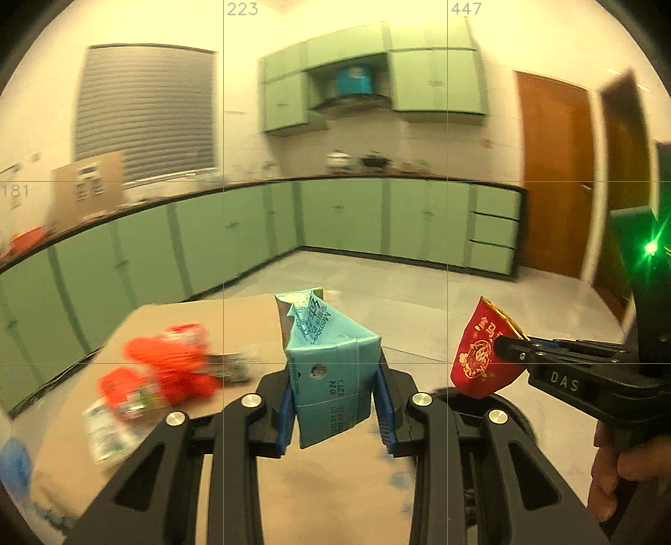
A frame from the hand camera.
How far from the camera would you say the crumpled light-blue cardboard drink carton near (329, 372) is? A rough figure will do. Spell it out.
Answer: nine centimetres
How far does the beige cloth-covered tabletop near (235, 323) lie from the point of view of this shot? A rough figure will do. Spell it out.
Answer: forty-nine centimetres
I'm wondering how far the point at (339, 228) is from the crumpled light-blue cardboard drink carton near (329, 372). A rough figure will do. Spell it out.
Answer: two hundred thirty-four centimetres
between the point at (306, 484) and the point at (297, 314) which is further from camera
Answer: the point at (306, 484)
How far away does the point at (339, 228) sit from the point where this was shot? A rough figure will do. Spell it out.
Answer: two hundred thirty-seven centimetres
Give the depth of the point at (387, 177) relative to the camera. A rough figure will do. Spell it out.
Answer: one hundred ninety-five centimetres
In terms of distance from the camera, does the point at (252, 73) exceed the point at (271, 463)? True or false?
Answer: true
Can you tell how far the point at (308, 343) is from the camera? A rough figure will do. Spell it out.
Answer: nine centimetres
